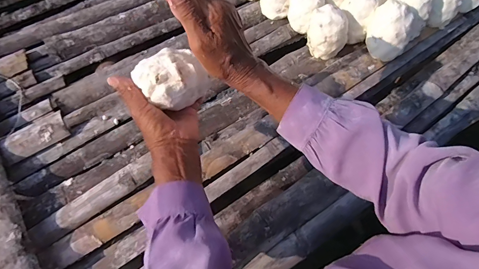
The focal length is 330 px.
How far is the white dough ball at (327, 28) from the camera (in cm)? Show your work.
Edges: (327, 3), (327, 60)
Actual span ≈ 11.7 cm
Apparent span = 60 − 3 = 57 px
Depth = focal length × actual span ÷ apparent span = 330 × 11.7 ÷ 57 = 67.7 cm
